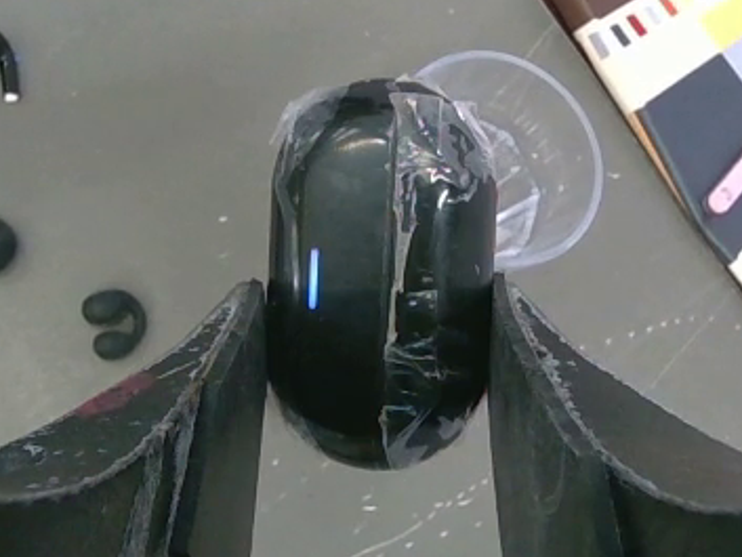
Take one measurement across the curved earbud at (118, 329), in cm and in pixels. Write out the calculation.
Real size ≈ 2.5 cm
Opposite edges: (106, 291), (127, 353)
Size in pixels = √((127 − 106)² + (353 − 291)²) = 65 px
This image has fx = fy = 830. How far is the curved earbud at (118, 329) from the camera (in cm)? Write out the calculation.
Distance = focal length × real size ÷ size in pixels = 830 × 2.5 ÷ 65 = 31.9 cm
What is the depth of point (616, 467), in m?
0.069
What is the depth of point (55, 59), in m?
0.350
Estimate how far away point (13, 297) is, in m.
0.316
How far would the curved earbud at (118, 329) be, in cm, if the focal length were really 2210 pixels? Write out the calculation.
Distance = focal length × real size ÷ size in pixels = 2210 × 2.5 ÷ 65 = 85.0 cm
